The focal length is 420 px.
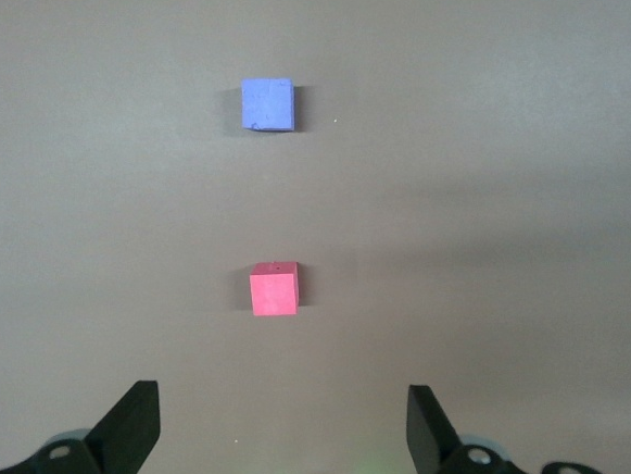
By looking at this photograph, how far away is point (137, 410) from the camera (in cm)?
13.0

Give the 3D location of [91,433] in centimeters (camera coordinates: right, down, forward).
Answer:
(-6.2, 5.4, 11.4)

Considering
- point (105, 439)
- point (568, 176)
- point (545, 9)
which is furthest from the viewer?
point (568, 176)

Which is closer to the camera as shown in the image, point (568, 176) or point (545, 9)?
point (545, 9)

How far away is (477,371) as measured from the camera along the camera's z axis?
653 millimetres

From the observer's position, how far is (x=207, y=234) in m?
0.616

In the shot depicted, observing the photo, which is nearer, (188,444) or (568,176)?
(568,176)

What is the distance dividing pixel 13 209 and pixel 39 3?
11.19 inches

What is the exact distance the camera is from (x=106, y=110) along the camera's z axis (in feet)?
1.910

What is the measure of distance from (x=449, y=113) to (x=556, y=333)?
370 millimetres

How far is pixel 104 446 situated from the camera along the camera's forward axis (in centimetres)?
11.1

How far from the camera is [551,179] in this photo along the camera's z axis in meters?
0.592

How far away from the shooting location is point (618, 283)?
620mm

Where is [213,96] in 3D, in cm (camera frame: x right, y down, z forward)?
(-13.9, -19.2, 57.6)

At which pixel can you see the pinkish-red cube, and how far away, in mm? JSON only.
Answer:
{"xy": [273, 289], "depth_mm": 570}

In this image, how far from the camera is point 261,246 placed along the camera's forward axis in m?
0.618

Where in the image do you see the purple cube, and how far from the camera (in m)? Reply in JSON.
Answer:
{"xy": [266, 104], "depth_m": 0.522}

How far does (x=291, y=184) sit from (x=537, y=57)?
366 millimetres

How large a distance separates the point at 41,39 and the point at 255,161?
1.073 feet
